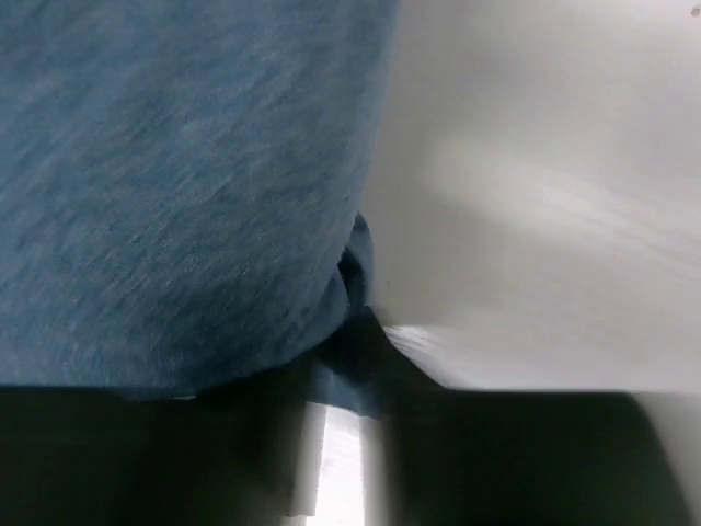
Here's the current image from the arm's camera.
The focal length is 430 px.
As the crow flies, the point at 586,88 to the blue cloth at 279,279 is 10.4 centimetres.
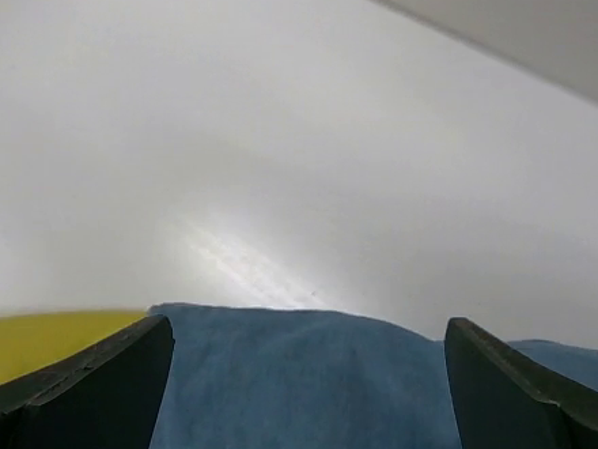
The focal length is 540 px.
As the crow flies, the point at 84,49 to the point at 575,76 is 50.0 centimetres.
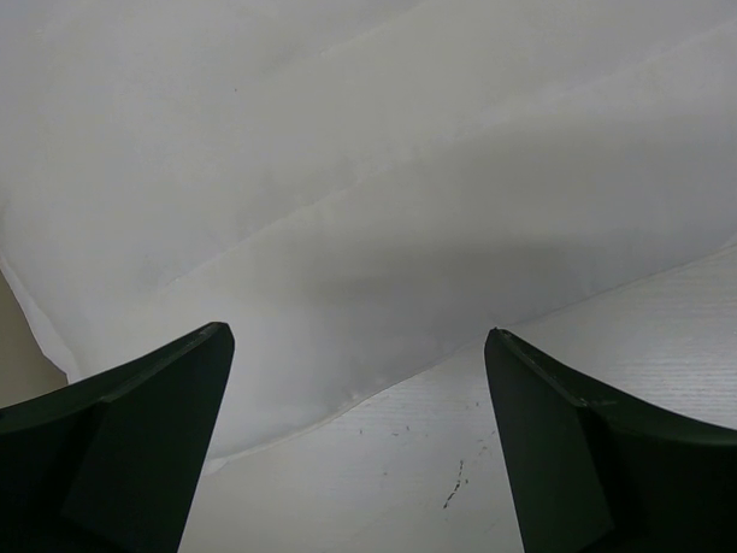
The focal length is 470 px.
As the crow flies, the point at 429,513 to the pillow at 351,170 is 24.9 centimetres.
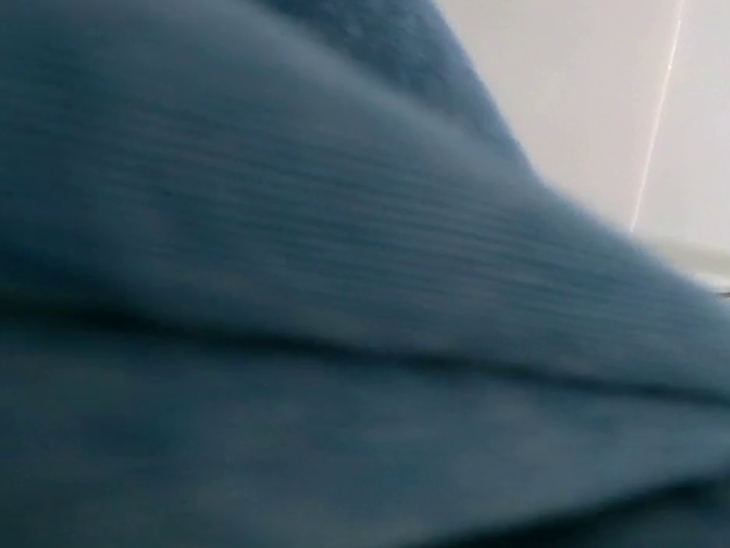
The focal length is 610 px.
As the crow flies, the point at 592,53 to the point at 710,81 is 15.5 centimetres.
